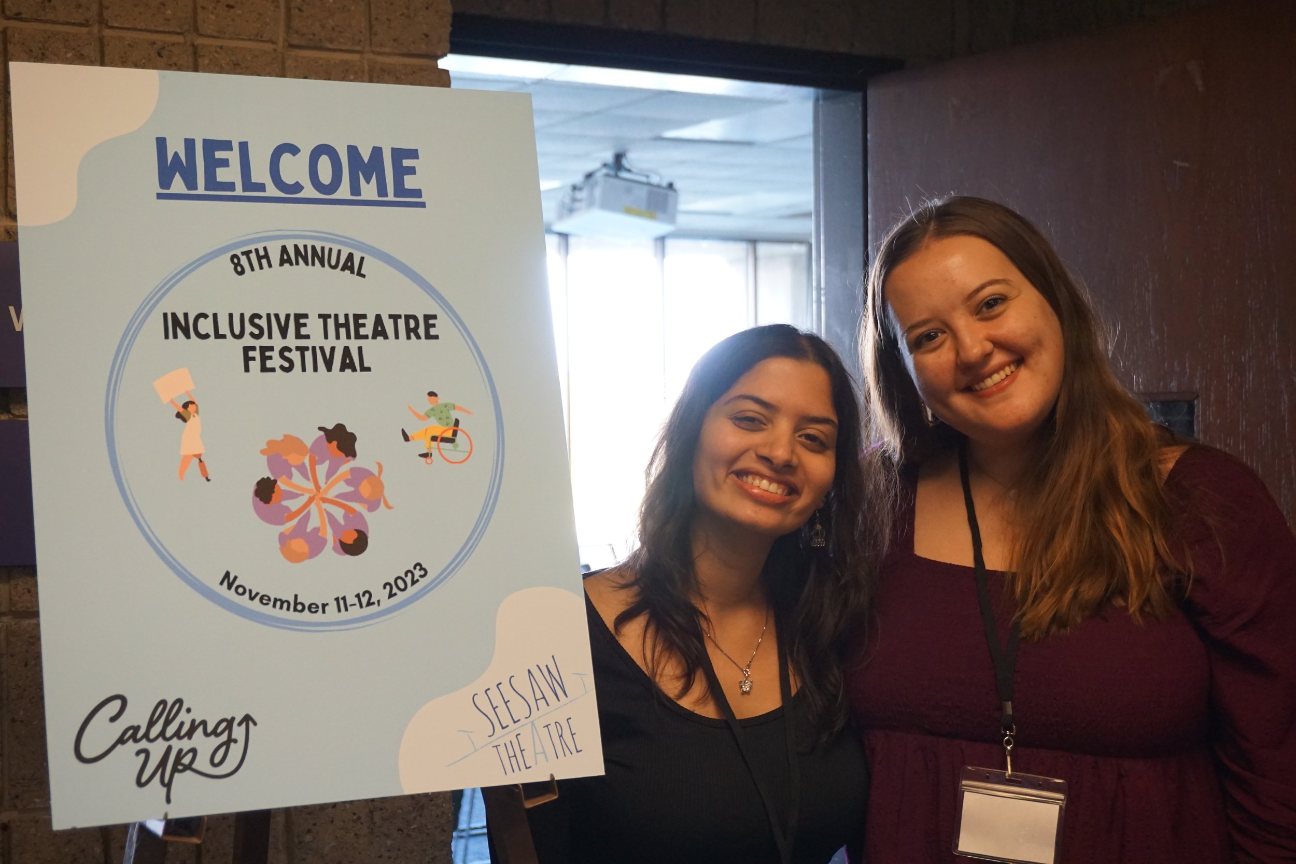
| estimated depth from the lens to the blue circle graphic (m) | 1.33 |
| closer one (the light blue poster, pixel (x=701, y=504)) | light blue poster |
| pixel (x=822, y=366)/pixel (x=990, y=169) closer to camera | pixel (x=822, y=366) |
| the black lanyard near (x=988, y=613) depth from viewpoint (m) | 1.55 |
